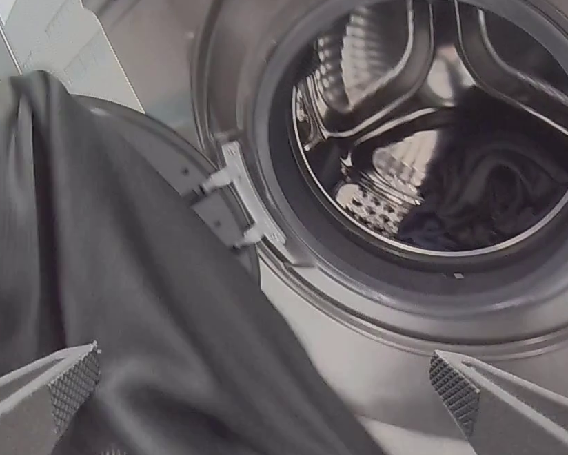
How far back from the lens is the surface at (290, 108)?
14.0 in
Please tell me the depth of the surface at (264, 209) as seen from the camera.
16.2 in
How far is the surface at (264, 209) away from the surface at (347, 346)?
8.8 in
Let me know the depth of the surface at (347, 346).
18.9 in
Report the depth value at the surface at (488, 203).
14.3 in
When you look at this photo, can you tell me which of the two, the surface at (61, 25) or the surface at (346, 232), is positioned farther away from the camera that took it?
the surface at (61, 25)
How distant is the surface at (488, 203) from the surface at (528, 240)?
2.4 in
Range to the surface at (528, 240)?
12.7 in
